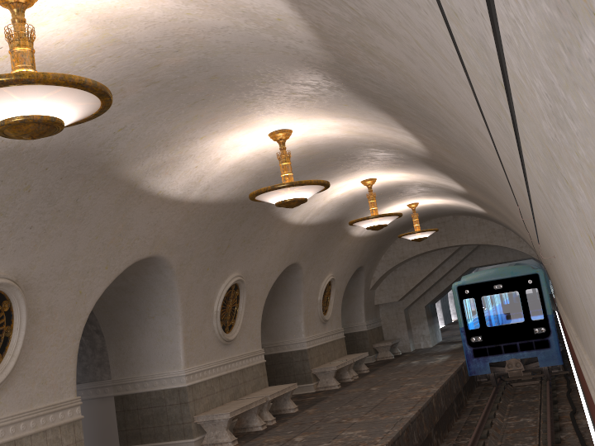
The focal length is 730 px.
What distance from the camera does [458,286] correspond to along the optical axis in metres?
17.8

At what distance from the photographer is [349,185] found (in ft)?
44.9

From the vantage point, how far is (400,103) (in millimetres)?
6049

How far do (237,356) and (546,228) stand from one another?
35.2 ft

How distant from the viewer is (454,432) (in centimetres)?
1486

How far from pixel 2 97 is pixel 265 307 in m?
13.4

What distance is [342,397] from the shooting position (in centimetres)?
1488

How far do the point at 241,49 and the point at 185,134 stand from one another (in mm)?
2388

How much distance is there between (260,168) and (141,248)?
80.8 inches

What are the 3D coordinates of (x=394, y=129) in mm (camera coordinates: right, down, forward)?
(1093, -1058, 8236)

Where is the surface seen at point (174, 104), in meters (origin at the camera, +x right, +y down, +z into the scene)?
(-1.21, -1.17, 7.16)

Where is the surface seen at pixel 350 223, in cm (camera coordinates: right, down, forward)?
(97, 1, 1337)

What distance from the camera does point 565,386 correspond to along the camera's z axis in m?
18.5

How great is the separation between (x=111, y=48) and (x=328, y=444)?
6.41 m

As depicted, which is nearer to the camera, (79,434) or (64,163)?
(64,163)

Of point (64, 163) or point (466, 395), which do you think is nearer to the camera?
point (64, 163)

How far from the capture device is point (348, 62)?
524 centimetres

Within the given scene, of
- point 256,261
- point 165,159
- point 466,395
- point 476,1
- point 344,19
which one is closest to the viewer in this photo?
point 476,1

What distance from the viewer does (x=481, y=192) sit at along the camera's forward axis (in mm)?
11525

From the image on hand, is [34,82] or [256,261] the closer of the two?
[34,82]

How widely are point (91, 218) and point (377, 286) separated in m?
16.5

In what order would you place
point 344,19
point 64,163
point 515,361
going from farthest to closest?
point 515,361 → point 64,163 → point 344,19

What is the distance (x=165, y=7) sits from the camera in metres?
4.91
